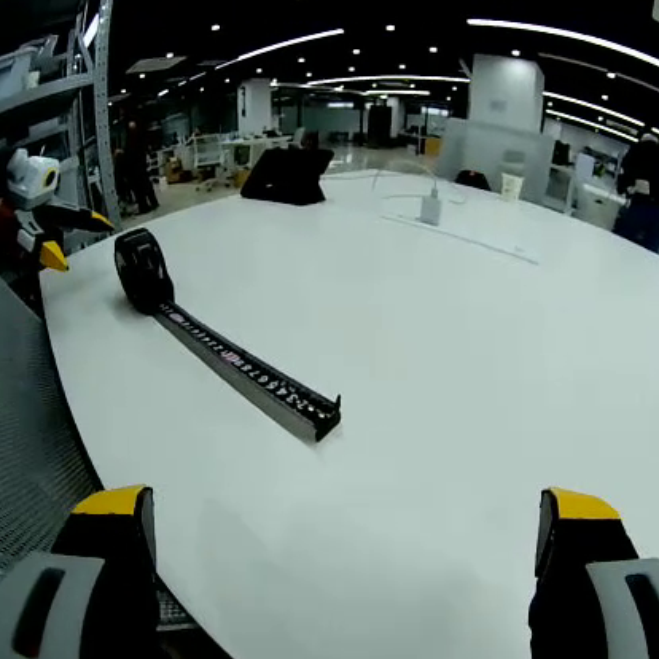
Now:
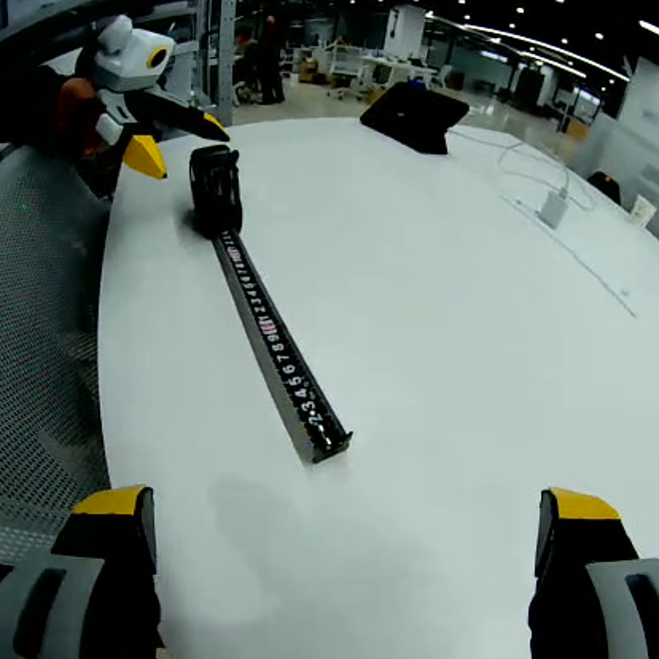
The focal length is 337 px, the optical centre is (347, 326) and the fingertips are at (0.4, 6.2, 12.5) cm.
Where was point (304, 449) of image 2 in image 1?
[303, 430]
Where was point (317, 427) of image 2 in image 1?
[307, 409]
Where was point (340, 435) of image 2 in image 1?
[330, 407]
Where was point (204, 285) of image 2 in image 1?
[157, 347]
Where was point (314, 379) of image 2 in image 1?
[289, 377]
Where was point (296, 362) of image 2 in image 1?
[267, 372]
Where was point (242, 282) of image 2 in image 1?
[193, 334]
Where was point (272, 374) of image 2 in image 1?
[249, 387]
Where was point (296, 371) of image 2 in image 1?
[270, 378]
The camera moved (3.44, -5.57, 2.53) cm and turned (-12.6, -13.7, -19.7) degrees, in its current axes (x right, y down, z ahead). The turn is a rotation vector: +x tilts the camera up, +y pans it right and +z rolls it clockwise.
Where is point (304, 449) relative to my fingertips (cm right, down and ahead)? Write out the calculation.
In image 1: (303, 430)
Lens distortion: small
Corrected for the turn = (303, 430) rotated by (12.6, 13.7, 19.7) degrees = (364, 347)
Parallax in y = 347 - 449 = -102 px
Pixels from centre = 347 - 326 = 21 px
Depth = (focal length * move down - pixels from centre * move ahead) / parallax = (337 * (-5.57) - 21 * 2.53) / (-102) = (-1877.09 - 53.13) / (-102) = -1930.22 / (-102) = 18.9 cm
Right of the camera ~ -2.5 cm
Down from the camera ~ 7.3 cm
From the fingertips = (right, down, depth) - fingertips = (-2.5, 7.3, 18.9) - (0.4, 6.2, 12.5) = (-2.9, 1.1, 6.4) cm
If I closed now, would that point be between the fingertips? no
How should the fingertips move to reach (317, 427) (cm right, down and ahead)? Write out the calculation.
In image 1: (307, 409)
Lens distortion: small
Corrected for the turn = (307, 409) rotated by (12.6, 13.7, 19.7) degrees = (374, 330)
Parallax in y = 330 - 427 = -97 px
Pixels from centre = 330 - 326 = 4 px
Depth = (focal length * move down - pixels from centre * move ahead) / parallax = (337 * (-5.57) - 4 * 2.53) / (-97) = (-1877.09 - 10.12) / (-97) = -1887.21 / (-97) = 19.5 cm
Right of the camera ~ -1.8 cm
Down from the camera ~ 6.1 cm
From the fingertips = (right, down, depth) - fingertips = (-1.8, 6.1, 19.5) - (0.4, 6.2, 12.5) = (-2.2, -0.1, 7.0) cm
If I closed now, would that point be between the fingertips? no
